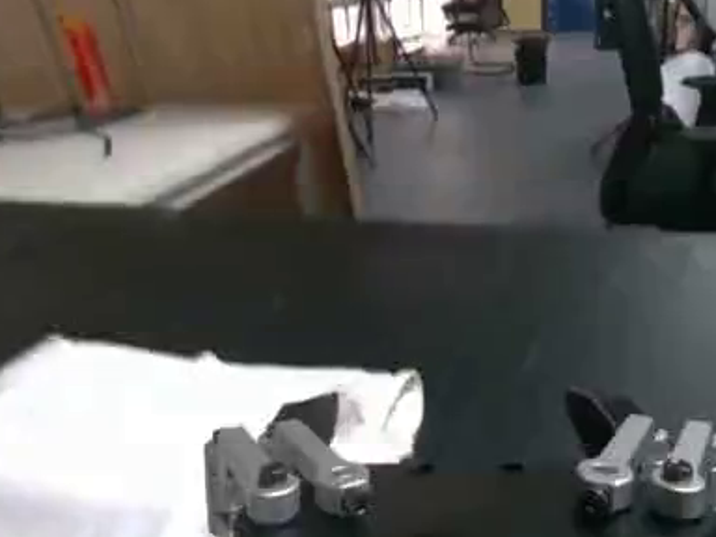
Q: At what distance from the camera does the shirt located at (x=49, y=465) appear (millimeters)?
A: 350
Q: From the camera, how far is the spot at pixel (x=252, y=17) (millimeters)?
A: 1434
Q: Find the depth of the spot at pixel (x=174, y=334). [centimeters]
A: 50.6
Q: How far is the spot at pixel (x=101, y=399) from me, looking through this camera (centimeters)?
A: 40.8
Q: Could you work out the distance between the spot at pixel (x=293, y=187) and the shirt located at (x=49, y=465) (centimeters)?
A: 104.8
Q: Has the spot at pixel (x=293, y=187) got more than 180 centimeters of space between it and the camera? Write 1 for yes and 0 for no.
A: 0
